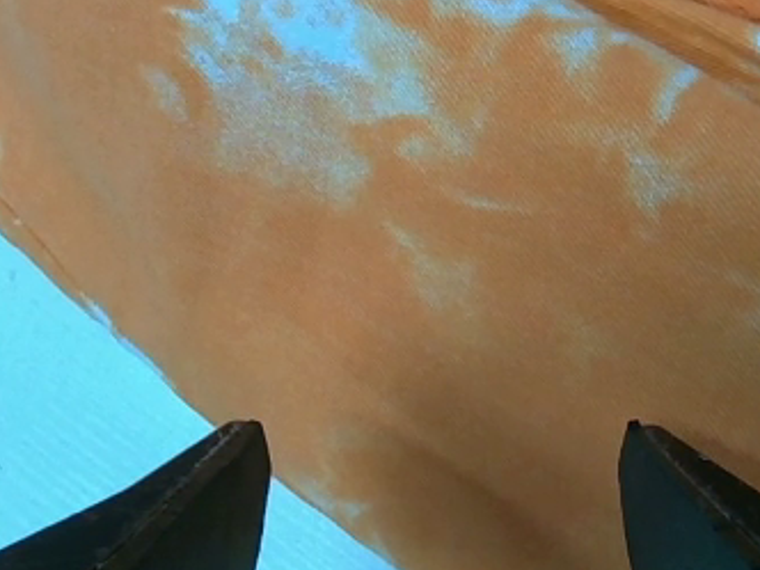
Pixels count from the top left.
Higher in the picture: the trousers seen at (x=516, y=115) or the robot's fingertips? the trousers seen at (x=516, y=115)
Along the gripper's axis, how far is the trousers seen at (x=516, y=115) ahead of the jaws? approximately 0.050 m
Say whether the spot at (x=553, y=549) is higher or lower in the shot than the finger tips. lower
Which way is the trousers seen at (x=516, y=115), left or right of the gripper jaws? right
